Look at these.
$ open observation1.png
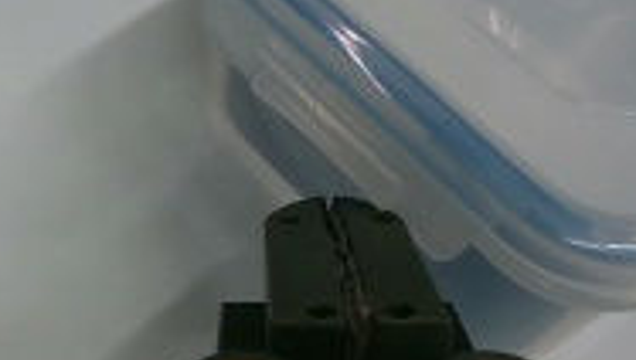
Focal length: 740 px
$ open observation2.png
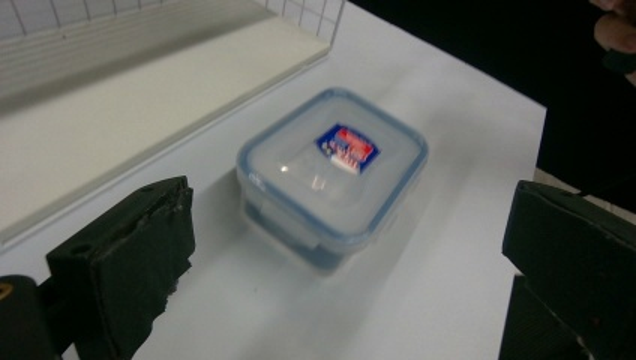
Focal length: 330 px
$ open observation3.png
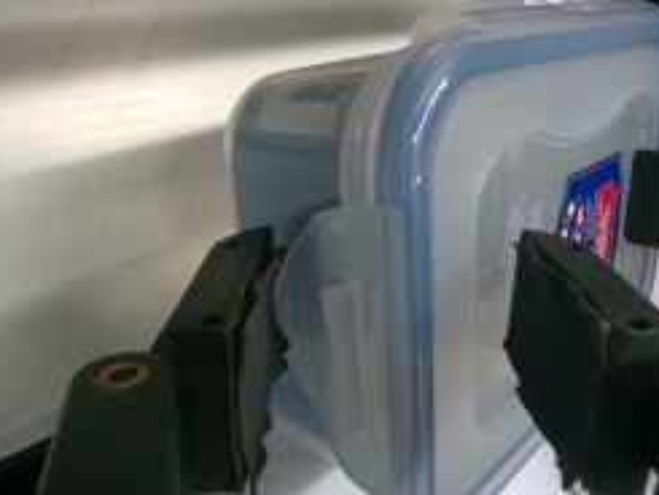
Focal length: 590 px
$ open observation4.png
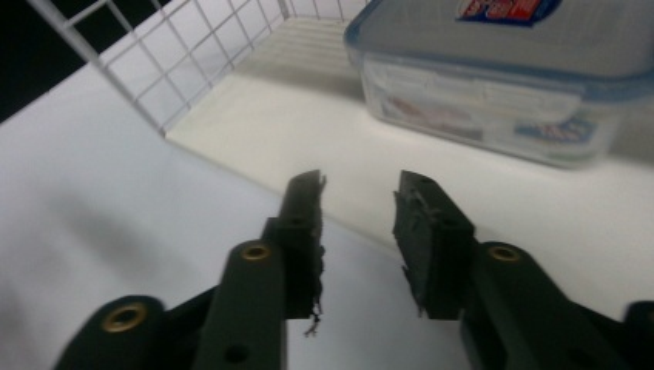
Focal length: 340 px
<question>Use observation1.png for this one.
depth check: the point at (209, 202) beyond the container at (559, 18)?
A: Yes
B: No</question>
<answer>A</answer>
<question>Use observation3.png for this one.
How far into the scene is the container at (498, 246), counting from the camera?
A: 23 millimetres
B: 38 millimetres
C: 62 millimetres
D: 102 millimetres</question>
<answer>D</answer>
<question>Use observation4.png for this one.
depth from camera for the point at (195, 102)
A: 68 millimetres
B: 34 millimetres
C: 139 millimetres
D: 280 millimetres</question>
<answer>D</answer>
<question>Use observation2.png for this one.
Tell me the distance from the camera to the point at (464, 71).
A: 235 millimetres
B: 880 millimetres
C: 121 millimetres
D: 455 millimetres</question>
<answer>D</answer>
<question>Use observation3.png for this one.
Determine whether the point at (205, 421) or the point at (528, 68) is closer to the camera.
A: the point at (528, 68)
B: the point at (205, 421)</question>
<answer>B</answer>
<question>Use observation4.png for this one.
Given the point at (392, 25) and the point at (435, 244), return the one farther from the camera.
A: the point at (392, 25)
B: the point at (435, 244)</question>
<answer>A</answer>
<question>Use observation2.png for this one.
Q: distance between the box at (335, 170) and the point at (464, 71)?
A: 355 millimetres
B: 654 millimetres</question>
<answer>A</answer>
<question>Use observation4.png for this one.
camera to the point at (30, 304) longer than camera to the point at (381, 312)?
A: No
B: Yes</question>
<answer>B</answer>
